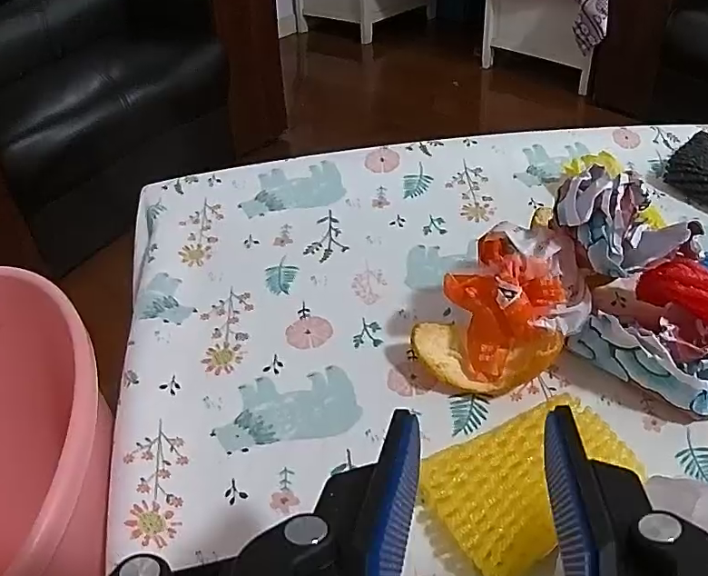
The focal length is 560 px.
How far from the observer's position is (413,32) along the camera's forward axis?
6.899 feet

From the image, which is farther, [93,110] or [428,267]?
[93,110]

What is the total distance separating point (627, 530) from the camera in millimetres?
71

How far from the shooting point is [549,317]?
0.23 meters

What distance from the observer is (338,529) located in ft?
0.27

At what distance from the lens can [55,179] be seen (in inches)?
38.89

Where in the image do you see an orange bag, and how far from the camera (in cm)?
(507,314), 22.5 cm

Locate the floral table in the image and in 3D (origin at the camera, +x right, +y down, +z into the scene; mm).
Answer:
[234, 304], at (-65, 9, 297)

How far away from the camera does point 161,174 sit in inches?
47.57

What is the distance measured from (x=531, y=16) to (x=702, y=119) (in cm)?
63.0

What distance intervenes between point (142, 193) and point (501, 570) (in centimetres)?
32.2

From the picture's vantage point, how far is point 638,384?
23.1 cm

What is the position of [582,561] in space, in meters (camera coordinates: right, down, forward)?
(0.032, 0.041, 0.071)

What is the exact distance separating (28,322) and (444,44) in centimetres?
201.0

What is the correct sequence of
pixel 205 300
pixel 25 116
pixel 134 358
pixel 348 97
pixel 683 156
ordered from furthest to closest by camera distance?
pixel 348 97, pixel 25 116, pixel 683 156, pixel 205 300, pixel 134 358

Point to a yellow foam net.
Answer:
(489, 485)

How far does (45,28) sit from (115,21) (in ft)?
0.69

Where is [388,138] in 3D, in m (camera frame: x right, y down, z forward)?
(0.083, -0.391, 1.440)

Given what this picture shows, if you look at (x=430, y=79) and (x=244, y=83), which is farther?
(x=430, y=79)

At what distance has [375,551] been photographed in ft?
0.25
